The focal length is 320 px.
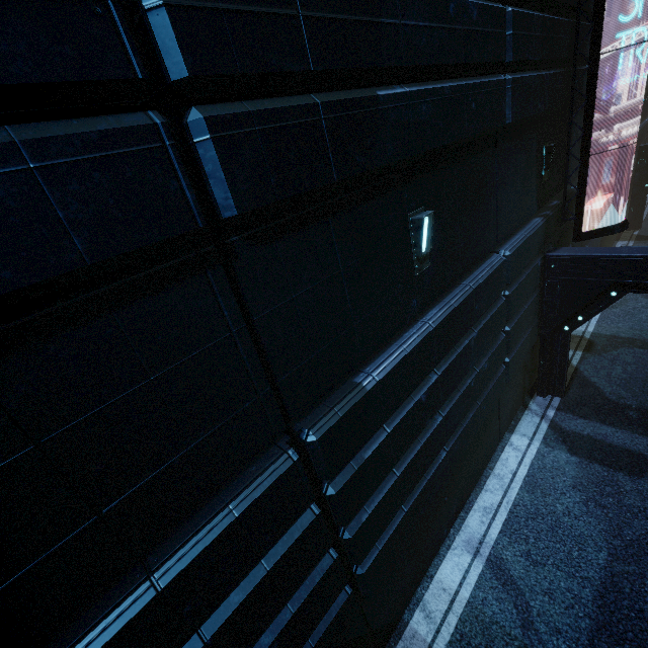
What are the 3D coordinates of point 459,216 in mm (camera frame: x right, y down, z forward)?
(2324, -1854, 5570)

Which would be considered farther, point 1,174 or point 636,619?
point 636,619

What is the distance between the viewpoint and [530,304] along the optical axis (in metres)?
8.66

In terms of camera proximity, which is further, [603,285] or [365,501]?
[603,285]

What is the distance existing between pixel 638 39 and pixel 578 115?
27.3 ft

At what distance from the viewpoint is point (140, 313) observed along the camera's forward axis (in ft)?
7.88

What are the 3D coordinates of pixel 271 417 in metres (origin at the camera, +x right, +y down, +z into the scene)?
(-0.55, 0.99, 3.43)

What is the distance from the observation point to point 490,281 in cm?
648

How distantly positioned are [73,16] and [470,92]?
4.92 metres

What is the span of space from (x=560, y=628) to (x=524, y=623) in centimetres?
58

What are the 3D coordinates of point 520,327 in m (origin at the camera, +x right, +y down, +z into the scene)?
(5.12, 0.09, 8.42)

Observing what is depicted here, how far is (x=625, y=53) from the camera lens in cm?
1189

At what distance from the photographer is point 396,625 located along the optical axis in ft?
21.5

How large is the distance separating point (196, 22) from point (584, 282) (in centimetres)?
991

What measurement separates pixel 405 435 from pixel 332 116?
439cm

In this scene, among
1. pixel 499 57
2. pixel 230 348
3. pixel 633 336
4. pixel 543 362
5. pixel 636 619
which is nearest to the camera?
pixel 230 348

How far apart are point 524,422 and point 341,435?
28.7ft

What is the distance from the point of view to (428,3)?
3773 mm

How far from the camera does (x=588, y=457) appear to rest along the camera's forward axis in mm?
8656

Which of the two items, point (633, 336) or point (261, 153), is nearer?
point (261, 153)

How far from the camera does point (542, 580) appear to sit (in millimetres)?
6660

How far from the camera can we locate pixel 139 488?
2.60 meters

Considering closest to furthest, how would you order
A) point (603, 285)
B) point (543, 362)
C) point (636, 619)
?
point (636, 619) < point (603, 285) < point (543, 362)
